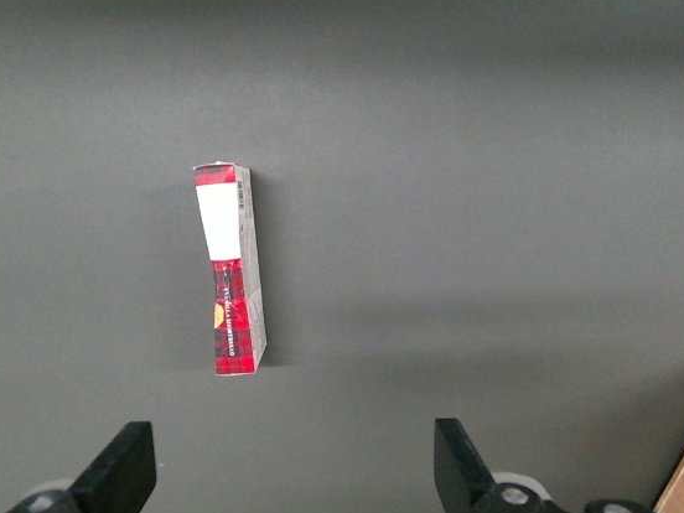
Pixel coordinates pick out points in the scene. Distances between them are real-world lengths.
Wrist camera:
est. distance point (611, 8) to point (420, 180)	0.260 m
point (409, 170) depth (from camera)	0.529 m
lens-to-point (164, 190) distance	0.522 m
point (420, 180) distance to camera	0.531 m
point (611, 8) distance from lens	0.512 m
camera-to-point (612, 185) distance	0.539 m
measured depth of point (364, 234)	0.538 m
